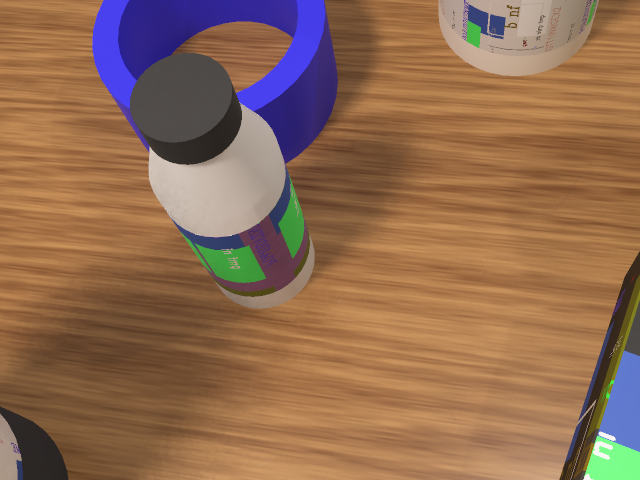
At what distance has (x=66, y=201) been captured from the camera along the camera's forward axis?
37.3cm

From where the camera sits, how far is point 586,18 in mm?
349

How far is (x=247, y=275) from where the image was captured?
1.005 feet

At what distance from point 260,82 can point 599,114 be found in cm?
14.7

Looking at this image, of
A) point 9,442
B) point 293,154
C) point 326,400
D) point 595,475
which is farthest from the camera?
point 293,154

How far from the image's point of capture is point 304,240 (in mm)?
321

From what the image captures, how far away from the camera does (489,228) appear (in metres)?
0.34

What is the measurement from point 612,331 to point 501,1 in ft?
0.44

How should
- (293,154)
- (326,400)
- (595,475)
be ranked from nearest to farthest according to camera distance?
(595,475) < (326,400) < (293,154)

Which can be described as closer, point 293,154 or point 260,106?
point 260,106

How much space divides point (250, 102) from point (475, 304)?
0.12m

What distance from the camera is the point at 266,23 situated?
0.40 metres

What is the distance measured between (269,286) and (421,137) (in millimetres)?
99

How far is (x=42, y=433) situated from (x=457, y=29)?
24.0 centimetres

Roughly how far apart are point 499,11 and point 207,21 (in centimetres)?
14.2

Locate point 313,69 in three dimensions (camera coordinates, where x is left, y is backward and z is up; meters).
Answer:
(0.003, -0.334, 0.069)

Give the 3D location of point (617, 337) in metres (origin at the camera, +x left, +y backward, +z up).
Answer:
(-0.098, -0.273, -0.032)

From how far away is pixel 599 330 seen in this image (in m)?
0.32

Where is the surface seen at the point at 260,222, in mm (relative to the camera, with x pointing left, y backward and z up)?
(20, -274, 6)

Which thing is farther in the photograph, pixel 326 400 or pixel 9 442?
pixel 326 400

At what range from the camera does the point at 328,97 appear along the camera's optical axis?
14.30 inches

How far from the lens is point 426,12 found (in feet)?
1.28
